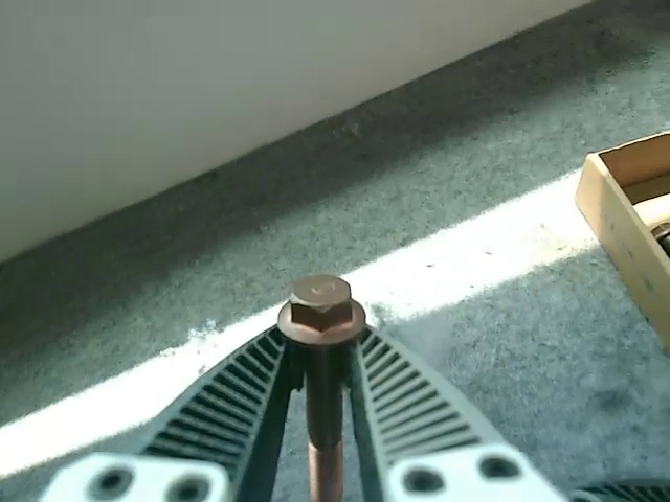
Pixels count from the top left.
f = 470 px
I want to know how far the copper-coloured bolt at (x=322, y=315) is from the camera. In cm, please. Number only.
10.9
From the spot at (x=115, y=258), how far is the copper-coloured bolt at (x=322, y=315), in cm? Number only.
39.1
quick check: the spot at (x=115, y=258) or the spot at (x=345, y=344) closer to cam?
spot at (x=345, y=344)
Distance of the spot at (x=537, y=302) from the lens, in cm? Number only.
32.1
Of the two, the spot at (x=236, y=326) and the spot at (x=364, y=342), which one is farther back?
spot at (x=236, y=326)
How far away from the viewer does the spot at (x=483, y=56) sit, in cm? Number only.
47.3
How far does the spot at (x=117, y=231) lie from the point of view of this shot, in cm? Number only.
46.4
